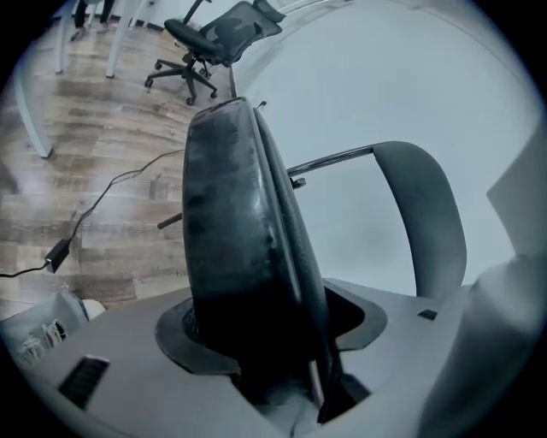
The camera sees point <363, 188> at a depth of 44.1 centimeters.
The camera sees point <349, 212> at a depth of 47.6 centimeters.
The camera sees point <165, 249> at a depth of 43.8 centimeters.
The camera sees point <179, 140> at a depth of 60.5 centimeters.
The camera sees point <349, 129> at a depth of 46.4 centimeters.
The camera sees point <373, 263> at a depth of 41.4 centimeters.
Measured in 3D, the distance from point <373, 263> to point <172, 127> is 125.6 centimeters.
